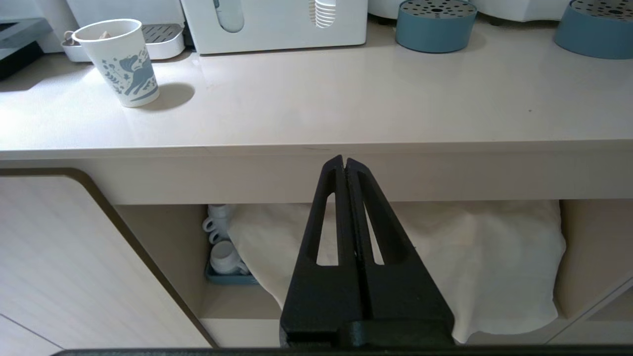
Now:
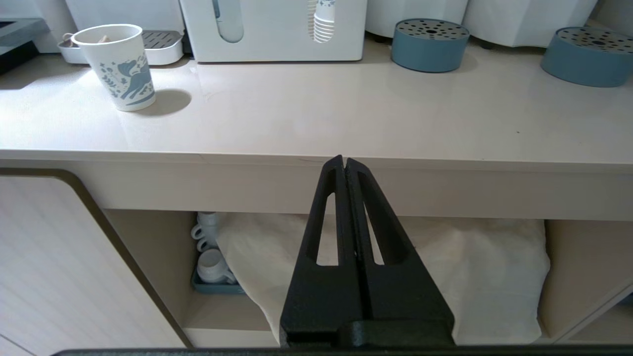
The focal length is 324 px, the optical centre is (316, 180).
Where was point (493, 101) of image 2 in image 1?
[503, 79]
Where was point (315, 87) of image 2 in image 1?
[319, 74]
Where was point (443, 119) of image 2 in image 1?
[451, 100]
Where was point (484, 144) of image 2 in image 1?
[494, 125]
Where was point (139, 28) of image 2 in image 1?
[139, 23]
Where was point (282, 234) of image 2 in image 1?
[293, 224]
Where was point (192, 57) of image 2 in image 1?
[194, 49]
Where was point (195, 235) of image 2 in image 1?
[206, 228]
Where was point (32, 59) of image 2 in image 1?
[37, 60]
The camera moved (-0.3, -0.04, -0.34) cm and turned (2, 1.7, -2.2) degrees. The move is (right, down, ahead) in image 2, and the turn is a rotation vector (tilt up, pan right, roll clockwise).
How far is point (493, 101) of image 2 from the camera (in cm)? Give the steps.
Same point in image 1: (503, 79)
Lens distortion: small
With the camera's turn undone = (503, 79) rotated by (-2, -1.7, 2.2) degrees = (492, 100)
Parallax in x = 492 − 493 = -1 px, too small to triangulate
Depth by eye ≈ 44.1 cm
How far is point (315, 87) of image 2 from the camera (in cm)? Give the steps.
Same point in image 1: (319, 74)
Lens distortion: small
With the camera's turn undone = (319, 74) rotated by (-2, -1.7, 2.2) degrees = (313, 86)
Parallax in x = 313 − 315 = -2 px, too small to triangulate
Depth by eye ≈ 46.8 cm
